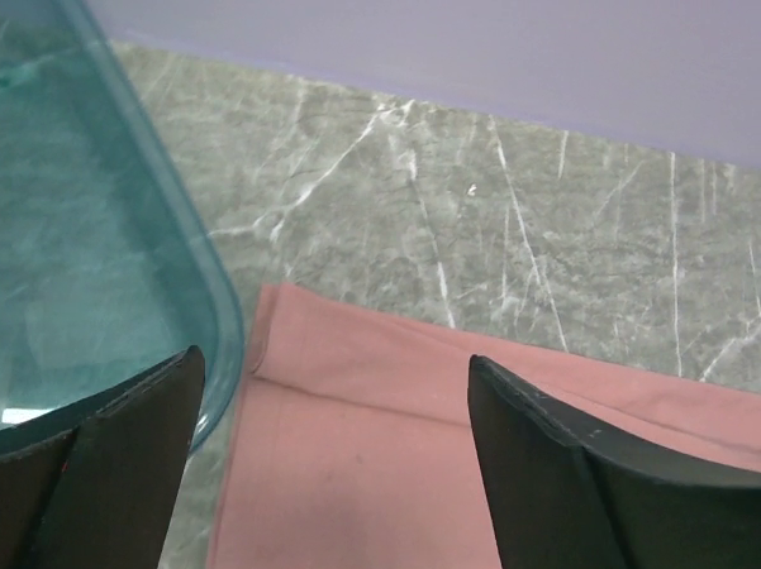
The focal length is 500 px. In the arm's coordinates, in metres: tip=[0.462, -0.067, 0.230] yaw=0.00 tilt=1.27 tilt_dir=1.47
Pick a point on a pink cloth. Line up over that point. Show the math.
Pink cloth: at (351, 505)
Where the gripper would land: (252, 436)
Error right in the picture ≈ 0.072 m
Error up in the picture ≈ -0.043 m
Picture right, in the arm's axes = (cos(yaw), sin(yaw)) = (cos(0.00), sin(0.00)) = (1.000, 0.000)
Picture up, in the arm's axes = (-sin(yaw), cos(yaw)) = (0.000, 1.000)
Move = error right × picture right + error up × picture up = 0.072 × (1.000, 0.000) + (-0.043) × (0.000, 1.000) = (0.072, -0.043) m
Target = tip + move = (0.462, -0.067) + (0.072, -0.043) = (0.534, -0.110) m
Length of the move = √(0.072² + (-0.043)²) = 0.084 m
Lined up before moving (within 0.02 m)? 0.084 ≥ 0.02, so no
